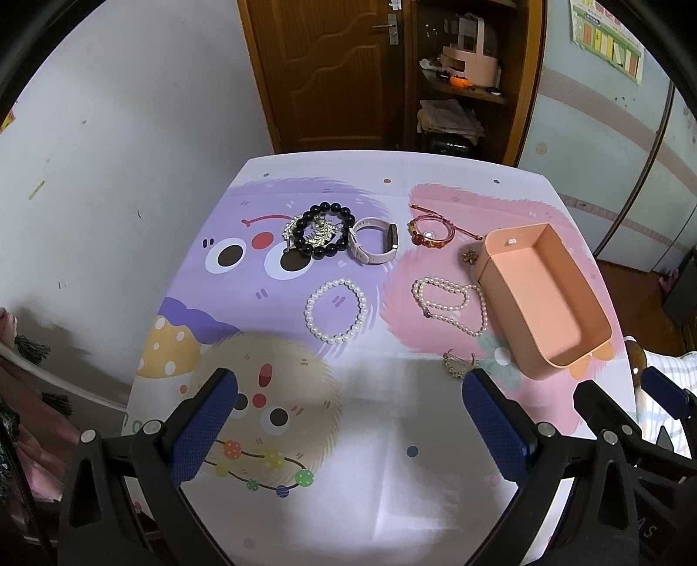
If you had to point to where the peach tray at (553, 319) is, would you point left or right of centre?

right

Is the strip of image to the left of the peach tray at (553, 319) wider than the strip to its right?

yes

